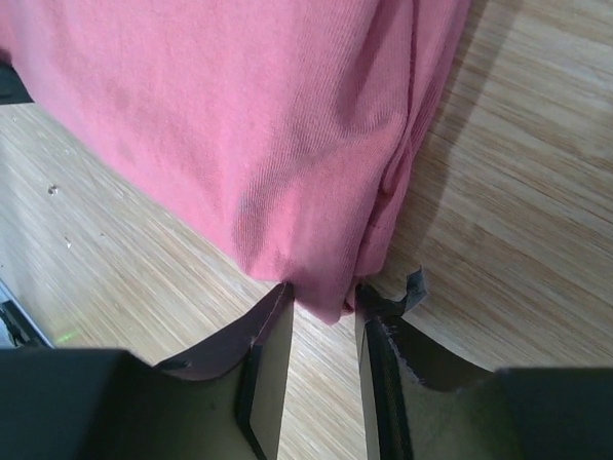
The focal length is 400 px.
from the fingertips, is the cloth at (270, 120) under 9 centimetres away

Yep.

